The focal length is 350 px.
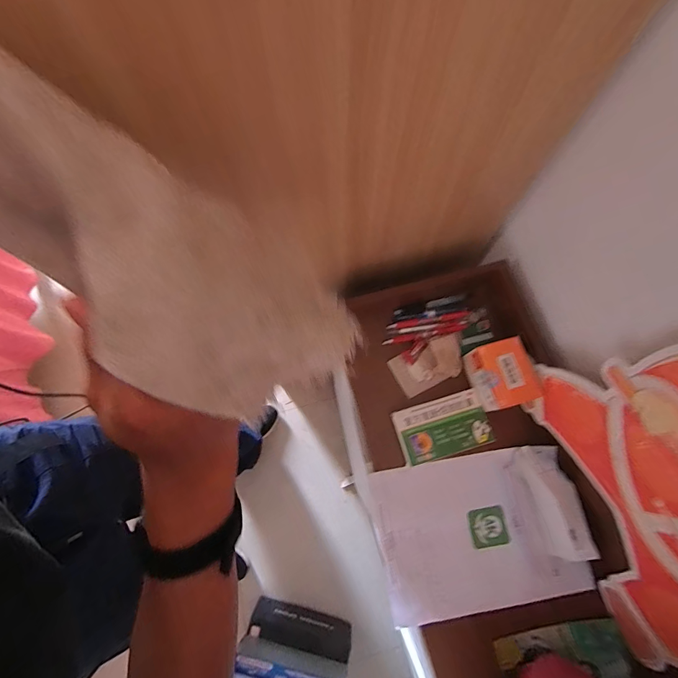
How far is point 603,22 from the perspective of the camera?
0.283 meters

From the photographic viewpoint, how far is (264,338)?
16.9cm

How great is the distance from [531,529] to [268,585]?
2.876ft

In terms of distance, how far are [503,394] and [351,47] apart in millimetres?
441

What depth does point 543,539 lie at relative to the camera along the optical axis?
50.7cm

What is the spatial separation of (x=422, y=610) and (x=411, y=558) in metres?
0.063

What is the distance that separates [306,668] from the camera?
869 mm

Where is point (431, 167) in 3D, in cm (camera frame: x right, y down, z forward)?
(10.7, -19.8, 40.3)

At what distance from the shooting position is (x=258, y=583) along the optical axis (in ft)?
3.496

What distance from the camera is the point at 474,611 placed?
48.6 centimetres

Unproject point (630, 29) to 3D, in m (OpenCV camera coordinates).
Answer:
(0.246, -0.261, 0.294)

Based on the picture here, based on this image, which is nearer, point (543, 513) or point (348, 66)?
point (348, 66)

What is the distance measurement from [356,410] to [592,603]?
0.428 meters

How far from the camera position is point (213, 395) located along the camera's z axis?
0.168 metres

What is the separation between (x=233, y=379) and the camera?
0.171 metres

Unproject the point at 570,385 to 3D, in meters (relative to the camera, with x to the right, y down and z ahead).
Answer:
(0.310, 0.062, 0.468)

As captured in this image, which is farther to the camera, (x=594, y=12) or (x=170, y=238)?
(x=594, y=12)

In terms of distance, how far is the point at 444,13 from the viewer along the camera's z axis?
25.0 cm

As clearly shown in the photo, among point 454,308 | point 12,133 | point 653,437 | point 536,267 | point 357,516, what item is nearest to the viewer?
point 12,133

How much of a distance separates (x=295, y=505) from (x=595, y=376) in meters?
1.013

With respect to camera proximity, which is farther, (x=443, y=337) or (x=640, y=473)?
(x=443, y=337)

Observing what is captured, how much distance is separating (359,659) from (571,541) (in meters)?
0.961

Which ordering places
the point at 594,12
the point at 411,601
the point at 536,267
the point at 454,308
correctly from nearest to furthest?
the point at 594,12 → the point at 411,601 → the point at 454,308 → the point at 536,267
